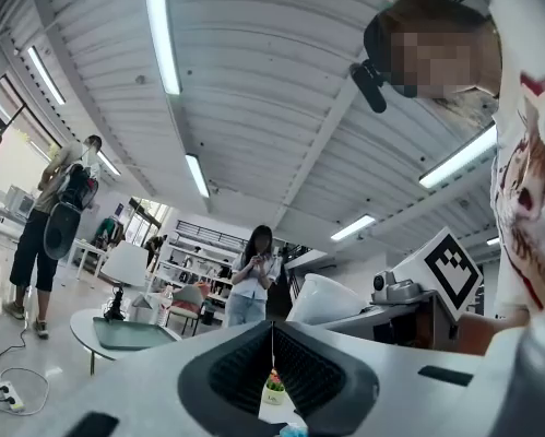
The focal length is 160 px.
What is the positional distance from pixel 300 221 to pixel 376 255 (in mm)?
2603

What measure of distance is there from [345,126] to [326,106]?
13.05 inches

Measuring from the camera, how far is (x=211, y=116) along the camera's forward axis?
2045 millimetres

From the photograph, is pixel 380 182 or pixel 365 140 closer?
pixel 365 140

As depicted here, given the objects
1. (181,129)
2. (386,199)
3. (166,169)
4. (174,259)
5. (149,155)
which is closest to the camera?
(181,129)

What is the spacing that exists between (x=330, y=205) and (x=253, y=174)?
160.1cm

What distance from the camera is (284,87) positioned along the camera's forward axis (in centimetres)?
156.8

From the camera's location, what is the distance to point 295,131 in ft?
6.699

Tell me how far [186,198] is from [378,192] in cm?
466.1

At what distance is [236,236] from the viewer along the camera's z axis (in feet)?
19.666

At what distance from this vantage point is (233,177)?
10.565ft

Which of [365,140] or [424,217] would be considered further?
[424,217]

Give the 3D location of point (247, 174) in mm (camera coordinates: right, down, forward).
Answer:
(-462, -828, 3037)

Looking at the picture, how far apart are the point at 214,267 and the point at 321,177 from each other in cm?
321.3

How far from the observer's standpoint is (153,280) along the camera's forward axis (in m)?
3.506

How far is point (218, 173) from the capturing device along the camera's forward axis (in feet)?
10.454

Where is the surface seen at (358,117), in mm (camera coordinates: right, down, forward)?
(956, -1159, 1625)

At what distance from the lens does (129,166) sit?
10.703 ft

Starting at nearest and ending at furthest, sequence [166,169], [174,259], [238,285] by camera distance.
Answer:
[238,285] → [166,169] → [174,259]

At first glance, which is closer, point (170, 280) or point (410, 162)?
point (410, 162)

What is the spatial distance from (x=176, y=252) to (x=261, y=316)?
11.497ft

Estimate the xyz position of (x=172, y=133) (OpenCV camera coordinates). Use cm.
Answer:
(-165.7, -146.2, 241.0)

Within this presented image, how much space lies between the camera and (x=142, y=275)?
608 mm
